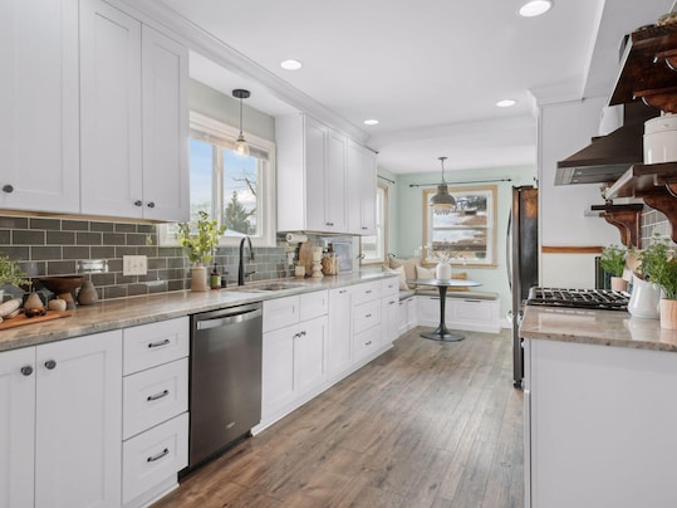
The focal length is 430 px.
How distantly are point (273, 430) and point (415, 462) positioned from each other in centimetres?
92

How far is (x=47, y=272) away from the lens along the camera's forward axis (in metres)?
2.09

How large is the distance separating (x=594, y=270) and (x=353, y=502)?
2747mm

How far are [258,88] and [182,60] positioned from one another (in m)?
0.84

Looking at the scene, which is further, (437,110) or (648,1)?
(437,110)

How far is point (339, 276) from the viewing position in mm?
4569

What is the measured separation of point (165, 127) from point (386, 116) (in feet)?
8.28

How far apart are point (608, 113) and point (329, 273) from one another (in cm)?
283

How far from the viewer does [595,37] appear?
2.59 metres

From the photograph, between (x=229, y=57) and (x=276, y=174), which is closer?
(x=229, y=57)

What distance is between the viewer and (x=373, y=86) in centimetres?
356

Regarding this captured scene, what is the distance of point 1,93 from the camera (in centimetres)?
165

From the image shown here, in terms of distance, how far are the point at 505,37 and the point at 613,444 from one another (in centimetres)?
237

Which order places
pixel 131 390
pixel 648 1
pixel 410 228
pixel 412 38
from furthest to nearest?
pixel 410 228 → pixel 412 38 → pixel 648 1 → pixel 131 390

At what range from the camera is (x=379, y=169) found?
670cm

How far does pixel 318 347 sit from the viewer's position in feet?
11.1

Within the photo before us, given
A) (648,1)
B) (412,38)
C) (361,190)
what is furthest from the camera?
(361,190)

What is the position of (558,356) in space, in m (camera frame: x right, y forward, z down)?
(0.76, 1.54, 0.36)

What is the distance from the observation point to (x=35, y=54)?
5.79ft

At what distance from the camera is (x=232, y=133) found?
11.5ft

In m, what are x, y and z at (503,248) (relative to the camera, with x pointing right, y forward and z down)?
(2.49, 6.70, -0.09)

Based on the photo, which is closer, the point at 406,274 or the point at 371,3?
the point at 371,3

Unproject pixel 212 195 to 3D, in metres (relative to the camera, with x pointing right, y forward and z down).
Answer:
(-0.97, 3.33, -0.45)
